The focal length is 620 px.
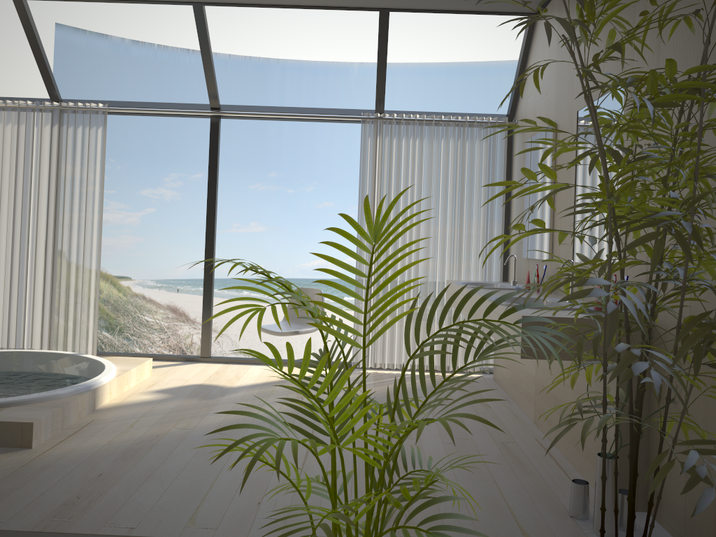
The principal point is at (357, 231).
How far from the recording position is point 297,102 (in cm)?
1546

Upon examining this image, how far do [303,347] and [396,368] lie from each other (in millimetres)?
10572

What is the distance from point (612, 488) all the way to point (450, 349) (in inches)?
108

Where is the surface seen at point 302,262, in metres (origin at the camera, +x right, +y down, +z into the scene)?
(-1.39, 0.78, 15.43)

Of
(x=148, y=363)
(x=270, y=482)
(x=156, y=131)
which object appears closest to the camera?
(x=270, y=482)

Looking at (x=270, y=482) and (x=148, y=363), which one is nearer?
(x=270, y=482)

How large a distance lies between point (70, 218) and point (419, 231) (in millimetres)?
2873

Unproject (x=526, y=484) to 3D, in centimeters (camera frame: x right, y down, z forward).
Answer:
(75, 113, 276)

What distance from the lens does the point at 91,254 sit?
510 centimetres

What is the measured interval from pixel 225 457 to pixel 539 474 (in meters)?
1.48

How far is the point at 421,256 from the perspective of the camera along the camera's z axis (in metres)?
5.06

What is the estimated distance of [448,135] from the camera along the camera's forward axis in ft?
16.5

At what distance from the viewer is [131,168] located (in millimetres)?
14375

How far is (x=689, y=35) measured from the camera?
7.59 ft

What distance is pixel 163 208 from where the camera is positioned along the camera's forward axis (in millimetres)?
14706

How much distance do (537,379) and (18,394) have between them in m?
3.19

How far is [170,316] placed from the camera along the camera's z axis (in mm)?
14763

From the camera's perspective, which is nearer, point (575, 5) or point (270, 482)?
point (270, 482)

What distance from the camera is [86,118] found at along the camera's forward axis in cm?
508

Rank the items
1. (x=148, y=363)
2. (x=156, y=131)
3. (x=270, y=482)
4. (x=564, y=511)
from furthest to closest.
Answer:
(x=156, y=131) > (x=148, y=363) > (x=270, y=482) > (x=564, y=511)

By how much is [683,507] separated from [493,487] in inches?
29.9

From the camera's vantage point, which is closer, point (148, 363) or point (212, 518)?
point (212, 518)

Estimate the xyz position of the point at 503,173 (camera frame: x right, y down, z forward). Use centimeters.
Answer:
(118, -47, 501)
